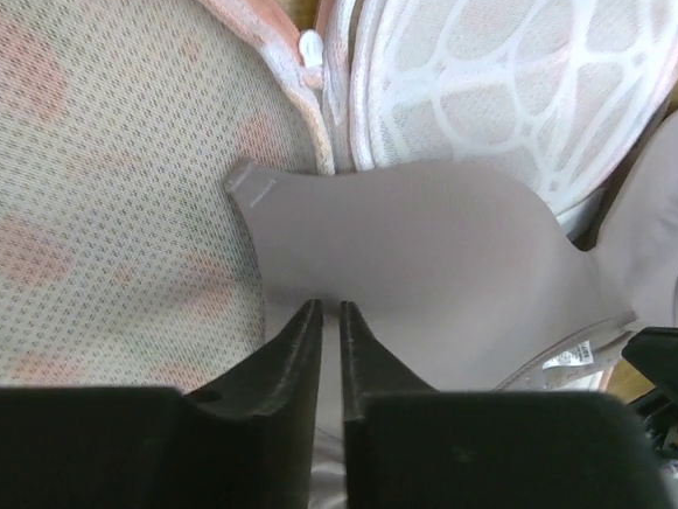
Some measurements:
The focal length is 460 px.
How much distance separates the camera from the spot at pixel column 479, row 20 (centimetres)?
16.0
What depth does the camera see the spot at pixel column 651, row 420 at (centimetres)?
40.8
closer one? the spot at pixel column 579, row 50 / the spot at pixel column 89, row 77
spot at pixel column 89, row 77
